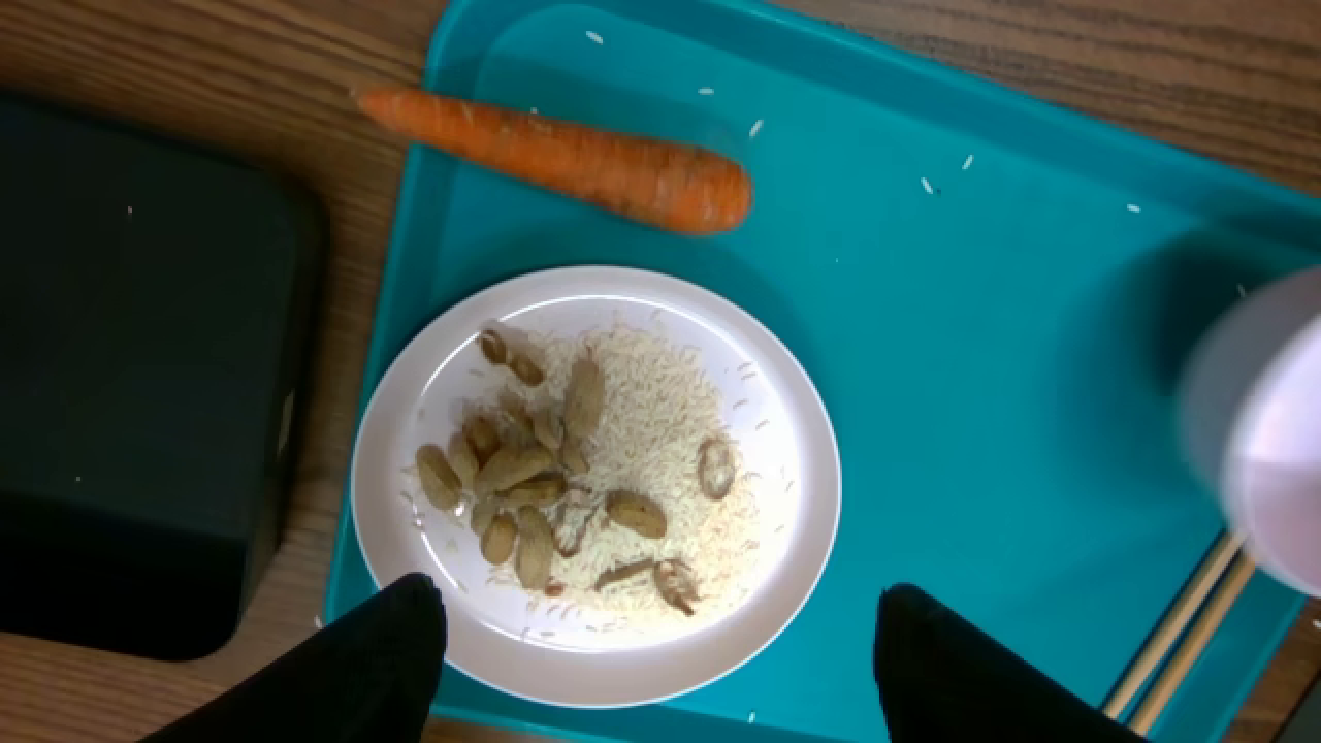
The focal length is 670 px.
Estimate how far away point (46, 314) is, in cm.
24.1
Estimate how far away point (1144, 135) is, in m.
0.253
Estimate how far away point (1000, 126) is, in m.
0.241
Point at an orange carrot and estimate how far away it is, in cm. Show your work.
Position in the image: (667, 184)
Opposite edges: (374, 119), (750, 203)
Size in the image = √((750 − 374)² + (203 − 119)²) = 385 px
Physical size ≈ 12.4 cm
Depth = focal length × physical size / size in the image = 670 × 12.4 / 385 = 21.6 cm
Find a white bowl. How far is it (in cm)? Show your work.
Position in the image: (562, 663)
Opposite edges: (442, 315), (754, 654)
Size in the image = √((754 − 442)² + (654 − 315)²) = 461 px
Physical size ≈ 18.6 cm
Depth = focal length × physical size / size in the image = 670 × 18.6 / 461 = 27.0 cm
